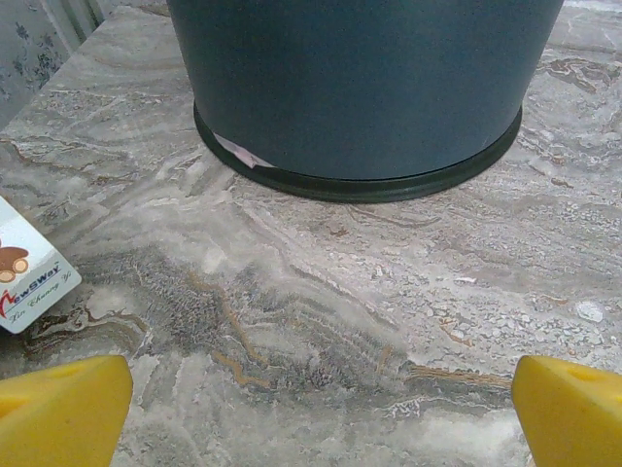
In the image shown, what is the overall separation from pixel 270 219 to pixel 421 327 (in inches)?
3.78

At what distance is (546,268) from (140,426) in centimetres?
19.3

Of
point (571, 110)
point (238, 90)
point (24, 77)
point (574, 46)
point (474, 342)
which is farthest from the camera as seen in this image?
point (24, 77)

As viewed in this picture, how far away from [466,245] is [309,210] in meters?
0.084

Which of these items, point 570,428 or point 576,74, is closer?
point 570,428

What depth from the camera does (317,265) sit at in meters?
0.190

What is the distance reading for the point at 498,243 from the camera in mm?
194

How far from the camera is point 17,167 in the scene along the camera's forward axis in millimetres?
246

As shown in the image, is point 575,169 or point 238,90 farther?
point 575,169

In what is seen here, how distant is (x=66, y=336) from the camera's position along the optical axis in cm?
17.2

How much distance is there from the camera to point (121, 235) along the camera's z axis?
20.7cm

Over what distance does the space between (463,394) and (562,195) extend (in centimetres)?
13.3

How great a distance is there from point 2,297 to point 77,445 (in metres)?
0.104

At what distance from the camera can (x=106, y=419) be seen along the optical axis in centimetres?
8.1

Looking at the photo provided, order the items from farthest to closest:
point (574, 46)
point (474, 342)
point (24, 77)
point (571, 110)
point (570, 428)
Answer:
point (24, 77) > point (574, 46) > point (571, 110) > point (474, 342) > point (570, 428)

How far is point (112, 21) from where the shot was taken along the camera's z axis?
0.380 m

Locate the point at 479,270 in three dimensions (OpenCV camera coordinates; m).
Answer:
(0.079, 0.018, 0.184)

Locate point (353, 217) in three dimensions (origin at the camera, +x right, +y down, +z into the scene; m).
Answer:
(0.020, -0.009, 0.208)

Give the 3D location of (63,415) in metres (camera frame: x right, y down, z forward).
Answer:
(-0.046, 0.033, 0.068)

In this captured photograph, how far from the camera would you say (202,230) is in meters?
0.207

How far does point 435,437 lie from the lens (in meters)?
0.141

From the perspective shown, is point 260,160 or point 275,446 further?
point 260,160

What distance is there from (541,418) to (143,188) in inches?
8.83
